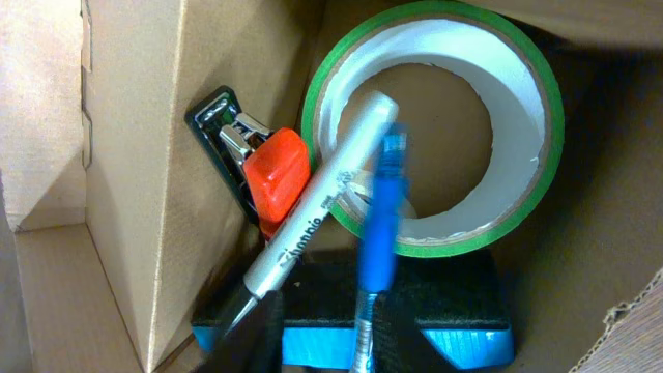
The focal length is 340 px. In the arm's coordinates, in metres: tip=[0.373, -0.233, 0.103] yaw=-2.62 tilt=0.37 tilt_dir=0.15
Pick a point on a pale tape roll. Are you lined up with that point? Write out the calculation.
Pale tape roll: at (448, 35)
Where the gripper would land: (354, 261)
Offset right in the image ≈ 0.022 m
Offset up in the image ≈ 0.076 m
Image right, in the arm's axes = (cos(yaw), sin(yaw)) = (cos(-2.62), sin(-2.62)) = (-0.867, -0.498)
Image up, in the arm's axes = (-sin(yaw), cos(yaw)) = (0.498, -0.867)
Move = offset right × image right + offset up × image up = 0.022 × (-0.867, -0.498) + 0.076 × (0.498, -0.867) = (0.019, -0.077) m
Goal = tip + move = (0.373, -0.233) + (0.019, -0.077) = (0.392, -0.310) m
Distance to move = √(0.019² + (-0.077)²) = 0.079 m
Lined up (within 0.02 m)? 0.079 ≥ 0.02, so no
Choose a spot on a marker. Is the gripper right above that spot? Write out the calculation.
Marker: at (272, 265)
Where the gripper would land: (354, 261)
Offset right in the image ≈ -0.028 m
Offset up in the image ≈ -0.004 m
Image right, in the arm's axes = (cos(yaw), sin(yaw)) = (cos(-2.62), sin(-2.62)) = (-0.867, -0.498)
Image up, in the arm's axes = (-sin(yaw), cos(yaw)) = (0.498, -0.867)
Move = offset right × image right + offset up × image up = -0.028 × (-0.867, -0.498) + (-0.004) × (0.498, -0.867) = (0.022, 0.017) m
Goal = tip + move = (0.373, -0.233) + (0.022, 0.017) = (0.395, -0.216) m
Distance to move = √(0.022² + 0.017²) = 0.028 m
Lined up (within 0.02 m)? 0.028 ≥ 0.02, so no
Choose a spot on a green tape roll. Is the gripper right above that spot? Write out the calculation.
Green tape roll: at (461, 242)
Where the gripper would land: (354, 261)
Offset right in the image ≈ 0.035 m
Offset up in the image ≈ 0.006 m
Image right, in the arm's axes = (cos(yaw), sin(yaw)) = (cos(-2.62), sin(-2.62)) = (-0.867, -0.498)
Image up, in the arm's axes = (-sin(yaw), cos(yaw)) = (0.498, -0.867)
Move = offset right × image right + offset up × image up = 0.035 × (-0.867, -0.498) + 0.006 × (0.498, -0.867) = (-0.027, -0.023) m
Goal = tip + move = (0.373, -0.233) + (-0.027, -0.023) = (0.346, -0.256) m
Distance to move = √((-0.027)² + (-0.023)²) = 0.035 m
Lined up (within 0.02 m)? 0.035 ≥ 0.02, so no
